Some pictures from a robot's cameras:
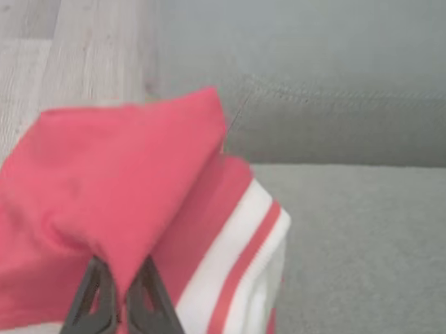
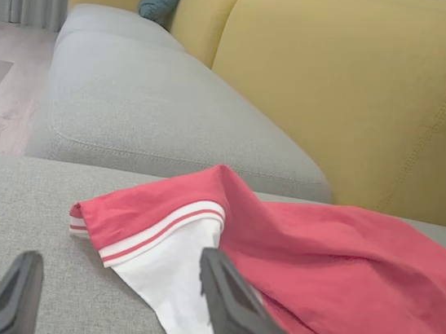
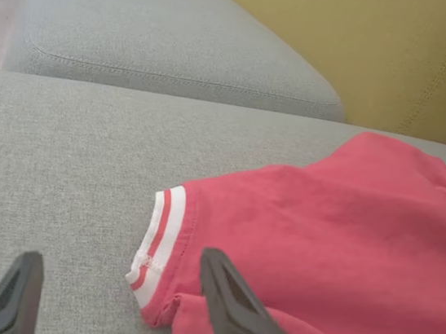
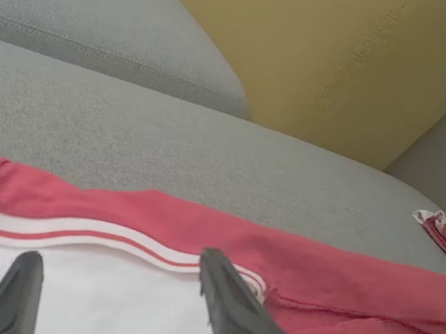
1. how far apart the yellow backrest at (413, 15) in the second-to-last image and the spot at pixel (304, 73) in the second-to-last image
17.1 cm
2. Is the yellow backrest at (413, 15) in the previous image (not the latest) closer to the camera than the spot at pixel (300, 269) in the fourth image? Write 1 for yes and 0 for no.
0
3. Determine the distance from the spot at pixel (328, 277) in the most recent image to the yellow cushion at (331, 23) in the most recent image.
56.3 cm
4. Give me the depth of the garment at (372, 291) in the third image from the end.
31.4 cm
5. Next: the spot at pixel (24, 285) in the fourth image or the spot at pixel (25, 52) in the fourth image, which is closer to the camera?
The spot at pixel (24, 285) in the fourth image
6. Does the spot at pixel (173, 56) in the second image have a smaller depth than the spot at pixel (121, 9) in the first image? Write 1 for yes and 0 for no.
0
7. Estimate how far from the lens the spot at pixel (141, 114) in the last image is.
36.6 cm
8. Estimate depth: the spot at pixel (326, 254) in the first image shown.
25.4 cm
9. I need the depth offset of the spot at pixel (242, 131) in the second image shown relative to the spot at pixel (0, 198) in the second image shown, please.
49.6 cm
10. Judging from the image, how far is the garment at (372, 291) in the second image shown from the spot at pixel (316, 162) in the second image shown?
64.3 cm
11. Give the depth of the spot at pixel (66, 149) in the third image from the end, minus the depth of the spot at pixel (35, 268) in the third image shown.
52.5 cm
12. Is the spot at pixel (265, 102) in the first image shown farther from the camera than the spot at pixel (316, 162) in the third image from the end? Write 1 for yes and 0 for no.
0
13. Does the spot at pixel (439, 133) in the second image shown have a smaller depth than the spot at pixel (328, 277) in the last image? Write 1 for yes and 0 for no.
0
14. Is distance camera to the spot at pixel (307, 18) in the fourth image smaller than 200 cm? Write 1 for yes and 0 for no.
1
